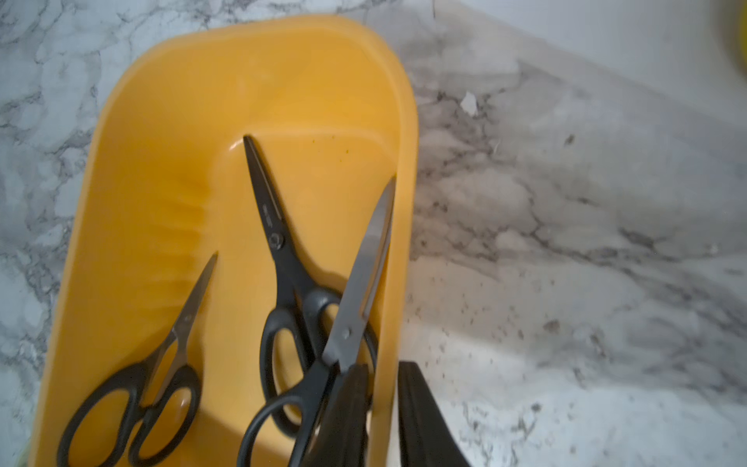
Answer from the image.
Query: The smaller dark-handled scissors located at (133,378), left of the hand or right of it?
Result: Left.
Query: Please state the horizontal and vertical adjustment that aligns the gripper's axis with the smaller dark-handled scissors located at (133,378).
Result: 5.0 inches to the left / 1.5 inches down.
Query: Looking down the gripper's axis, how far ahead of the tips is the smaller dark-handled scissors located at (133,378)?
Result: 1.0 inches.
